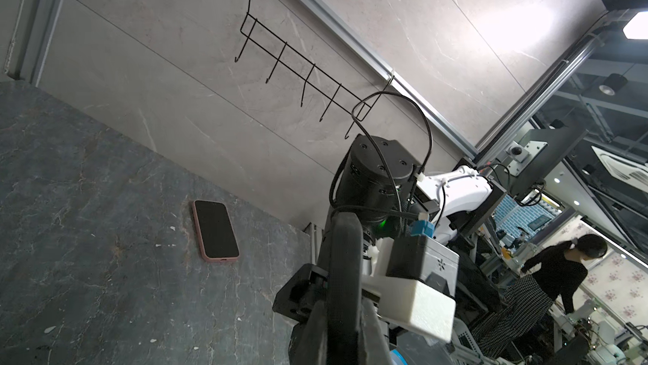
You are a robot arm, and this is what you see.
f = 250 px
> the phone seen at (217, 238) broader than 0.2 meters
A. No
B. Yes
A. No
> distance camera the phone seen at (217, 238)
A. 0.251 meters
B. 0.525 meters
B. 0.525 meters
